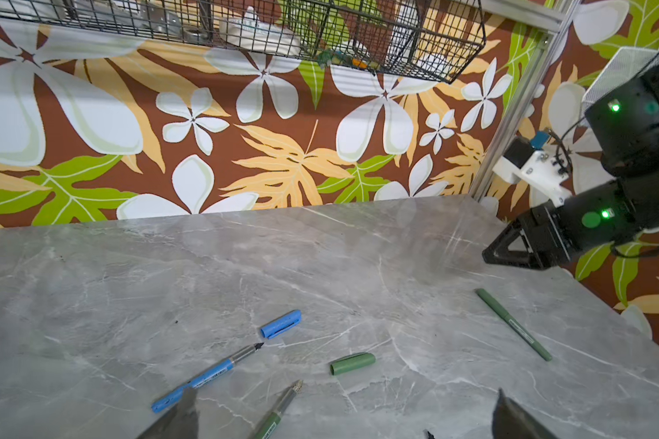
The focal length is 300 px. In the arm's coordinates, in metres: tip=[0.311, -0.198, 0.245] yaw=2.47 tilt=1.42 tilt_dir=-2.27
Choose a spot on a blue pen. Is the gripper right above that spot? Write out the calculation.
Blue pen: pixel (220, 368)
Spot straight below the gripper: below the image
Error right in the image ≈ -0.096 m
Error up in the image ≈ 0.148 m
Image right, in the arm's axes = (cos(yaw), sin(yaw)) = (cos(2.47), sin(2.47)) = (-0.783, 0.622)
Image up, in the arm's axes = (-sin(yaw), cos(yaw)) = (-0.622, -0.783)
Move = error right × image right + error up × image up = -0.096 × (-0.783, 0.622) + 0.148 × (-0.622, -0.783) = (-0.017, -0.176) m
Goal = tip + move = (0.311, -0.198) + (-0.017, -0.176) = (0.294, -0.374) m
Length of the move = √((-0.017)² + (-0.176)²) = 0.177 m
Lined up (within 0.02 m)? 0.177 ≥ 0.02, so no
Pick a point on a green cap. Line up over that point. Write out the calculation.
Green cap: pixel (356, 361)
Spot straight below the gripper: below the image
Error right in the image ≈ 0.059 m
Error up in the image ≈ 0.176 m
Image right, in the arm's axes = (cos(yaw), sin(yaw)) = (cos(2.47), sin(2.47)) = (-0.783, 0.622)
Image up, in the arm's axes = (-sin(yaw), cos(yaw)) = (-0.622, -0.783)
Move = error right × image right + error up × image up = 0.059 × (-0.783, 0.622) + 0.176 × (-0.622, -0.783) = (-0.156, -0.101) m
Goal = tip + move = (0.311, -0.198) + (-0.156, -0.101) = (0.155, -0.299) m
Length of the move = √((-0.156)² + (-0.101)²) = 0.186 m
Lined up before the move (within 0.02 m)? 0.186 ≥ 0.02, so no
